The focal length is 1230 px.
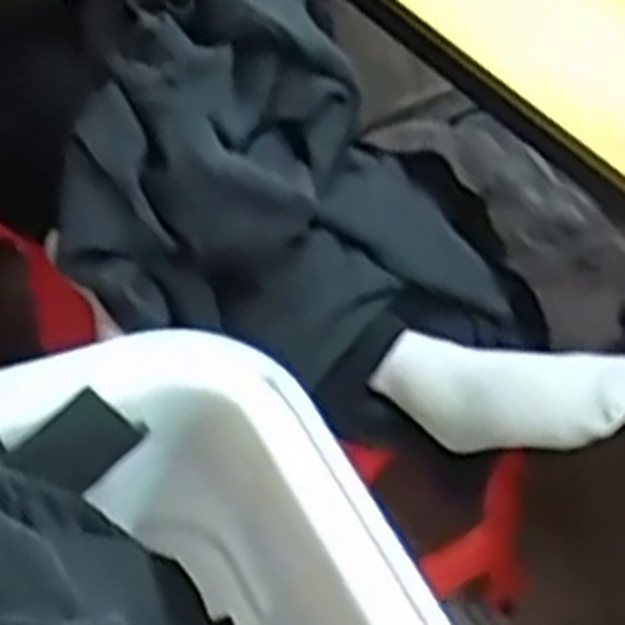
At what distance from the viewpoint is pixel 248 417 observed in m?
0.78

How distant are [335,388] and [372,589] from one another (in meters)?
0.47

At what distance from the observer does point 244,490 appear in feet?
2.64

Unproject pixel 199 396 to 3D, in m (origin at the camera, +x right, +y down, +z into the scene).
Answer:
(-0.072, 0.054, 0.790)

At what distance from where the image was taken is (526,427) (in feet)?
3.59

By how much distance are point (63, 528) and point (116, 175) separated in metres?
0.38

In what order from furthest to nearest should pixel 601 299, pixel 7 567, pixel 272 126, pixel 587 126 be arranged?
1. pixel 601 299
2. pixel 272 126
3. pixel 587 126
4. pixel 7 567

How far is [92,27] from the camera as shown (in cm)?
108.5

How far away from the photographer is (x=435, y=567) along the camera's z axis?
1.56 metres

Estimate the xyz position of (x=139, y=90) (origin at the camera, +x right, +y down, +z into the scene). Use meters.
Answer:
(-0.152, -0.195, 1.068)

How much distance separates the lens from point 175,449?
82.0 cm

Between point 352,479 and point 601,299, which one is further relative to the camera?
point 601,299

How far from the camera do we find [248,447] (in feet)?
2.54

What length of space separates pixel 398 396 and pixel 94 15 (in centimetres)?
44.7

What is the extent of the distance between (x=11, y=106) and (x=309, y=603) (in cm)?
74.9

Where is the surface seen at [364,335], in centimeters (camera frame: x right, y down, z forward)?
(4.8, 2.1, 115.9)

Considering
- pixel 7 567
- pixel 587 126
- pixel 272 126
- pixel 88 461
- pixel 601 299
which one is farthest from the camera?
pixel 601 299

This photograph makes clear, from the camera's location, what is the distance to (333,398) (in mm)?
1168

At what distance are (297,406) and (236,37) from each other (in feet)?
1.48

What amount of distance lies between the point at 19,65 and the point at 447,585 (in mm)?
805

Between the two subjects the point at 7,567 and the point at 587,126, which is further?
the point at 587,126

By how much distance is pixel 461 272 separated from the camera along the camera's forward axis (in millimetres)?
1211

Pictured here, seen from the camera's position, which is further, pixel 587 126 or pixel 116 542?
pixel 587 126
